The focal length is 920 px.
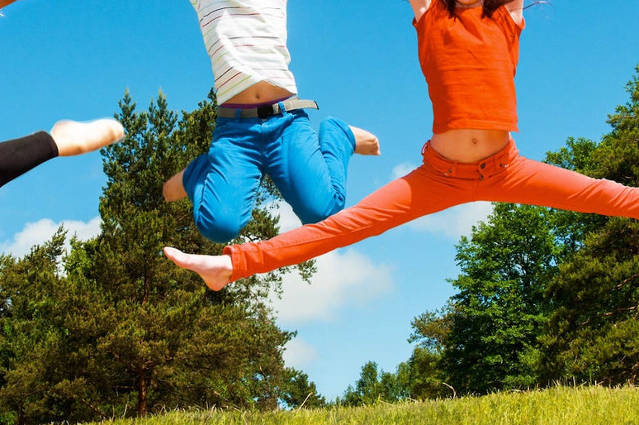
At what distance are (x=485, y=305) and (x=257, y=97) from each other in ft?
94.8

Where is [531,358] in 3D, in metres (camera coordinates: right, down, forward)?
(7.07, 4.84, 31.63)

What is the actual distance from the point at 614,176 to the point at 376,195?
22721 mm

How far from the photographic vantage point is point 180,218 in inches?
963

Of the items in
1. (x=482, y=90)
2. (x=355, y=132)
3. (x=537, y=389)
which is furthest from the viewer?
(x=537, y=389)

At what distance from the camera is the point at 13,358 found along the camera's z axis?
3578 cm

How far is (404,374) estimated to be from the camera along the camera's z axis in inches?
2756

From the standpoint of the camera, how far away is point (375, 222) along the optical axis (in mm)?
5935

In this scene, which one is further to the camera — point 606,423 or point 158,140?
point 158,140

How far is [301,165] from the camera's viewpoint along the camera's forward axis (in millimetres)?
6468

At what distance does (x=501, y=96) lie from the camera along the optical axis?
582 cm

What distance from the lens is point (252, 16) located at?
6.65 metres

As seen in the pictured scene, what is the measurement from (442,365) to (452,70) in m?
32.1

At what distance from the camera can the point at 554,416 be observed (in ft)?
26.9

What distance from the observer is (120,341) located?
22787 millimetres

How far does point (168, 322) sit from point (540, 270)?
15.8 metres

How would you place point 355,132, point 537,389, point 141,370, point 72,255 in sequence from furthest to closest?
point 72,255, point 141,370, point 537,389, point 355,132

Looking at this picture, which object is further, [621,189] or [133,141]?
[133,141]

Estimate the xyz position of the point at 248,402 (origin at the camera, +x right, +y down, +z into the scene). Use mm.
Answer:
(-2037, 5389, 26671)

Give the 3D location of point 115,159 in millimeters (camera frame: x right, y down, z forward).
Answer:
(-5839, -1527, 26027)

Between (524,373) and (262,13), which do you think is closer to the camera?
(262,13)

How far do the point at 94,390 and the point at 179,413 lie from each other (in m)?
16.6

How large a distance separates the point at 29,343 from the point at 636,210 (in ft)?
96.1
